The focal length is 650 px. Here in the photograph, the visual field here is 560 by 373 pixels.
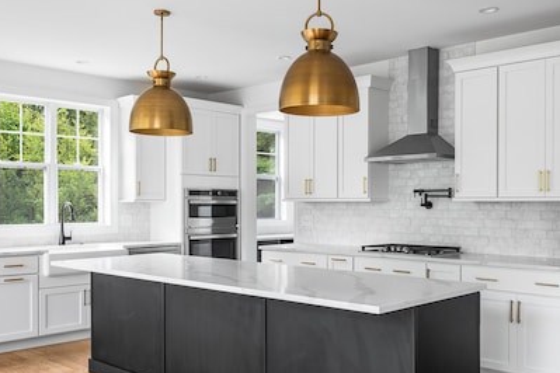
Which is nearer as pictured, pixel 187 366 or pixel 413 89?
pixel 187 366

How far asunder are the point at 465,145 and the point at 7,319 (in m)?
4.11

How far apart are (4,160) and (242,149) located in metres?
2.43

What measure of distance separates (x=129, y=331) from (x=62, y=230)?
231cm

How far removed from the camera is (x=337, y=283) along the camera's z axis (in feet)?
10.9

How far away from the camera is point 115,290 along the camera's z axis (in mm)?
4729

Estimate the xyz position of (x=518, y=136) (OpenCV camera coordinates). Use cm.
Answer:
(176, -37, 466)

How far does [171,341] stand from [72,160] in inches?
131

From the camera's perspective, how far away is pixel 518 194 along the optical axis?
184 inches

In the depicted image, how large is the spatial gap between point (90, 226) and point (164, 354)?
2966 millimetres

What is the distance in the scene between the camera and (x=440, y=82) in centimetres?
553

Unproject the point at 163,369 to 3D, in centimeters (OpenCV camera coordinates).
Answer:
(-76, 120, 426)

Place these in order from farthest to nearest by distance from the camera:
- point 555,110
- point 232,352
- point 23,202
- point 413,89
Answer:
1. point 23,202
2. point 413,89
3. point 555,110
4. point 232,352

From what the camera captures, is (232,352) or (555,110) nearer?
(232,352)

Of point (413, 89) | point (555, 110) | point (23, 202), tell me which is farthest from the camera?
point (23, 202)

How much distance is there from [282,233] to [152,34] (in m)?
4.24

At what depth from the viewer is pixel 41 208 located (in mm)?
6643

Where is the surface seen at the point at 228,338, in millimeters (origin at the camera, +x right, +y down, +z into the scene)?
(-299, 885, 3763)

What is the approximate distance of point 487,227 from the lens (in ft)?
17.0

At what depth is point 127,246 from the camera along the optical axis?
637 cm

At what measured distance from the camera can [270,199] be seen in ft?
29.3

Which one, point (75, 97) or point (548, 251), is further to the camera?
point (75, 97)

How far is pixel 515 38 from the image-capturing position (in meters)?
5.02
